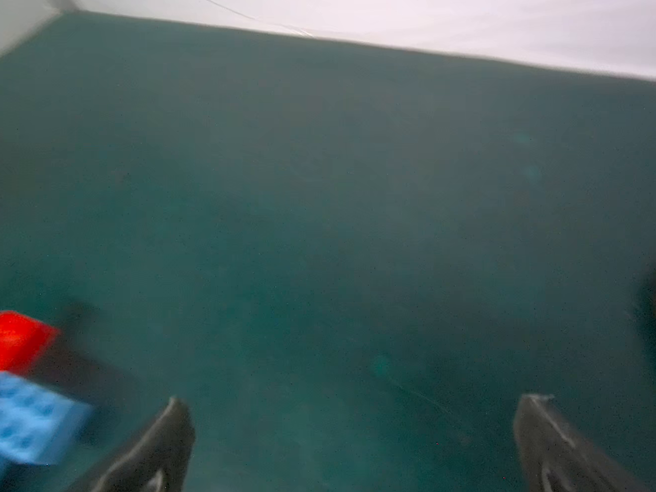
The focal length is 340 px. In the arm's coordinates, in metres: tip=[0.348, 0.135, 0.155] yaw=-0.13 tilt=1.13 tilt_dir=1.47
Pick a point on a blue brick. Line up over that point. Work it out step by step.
Blue brick: at (31, 424)
Where the gripper would land: (359, 473)
Error right in the image ~ -0.203 m
Error up in the image ~ 0.020 m
Image right, in the arm's axes = (cos(yaw), sin(yaw)) = (cos(-0.13), sin(-0.13)) = (0.992, -0.130)
Image up, in the arm's axes = (-sin(yaw), cos(yaw)) = (0.130, 0.992)
Move = error right * image right + error up * image up = -0.203 * (0.992, -0.130) + 0.020 * (0.130, 0.992) = (-0.199, 0.046) m
Target = tip + move = (0.348, 0.135) + (-0.199, 0.046) = (0.149, 0.181) m
Distance to move = sqrt((-0.199)**2 + 0.046**2) = 0.204 m
Lined up before moving (within 0.02 m)? 0.204 >= 0.02, so no
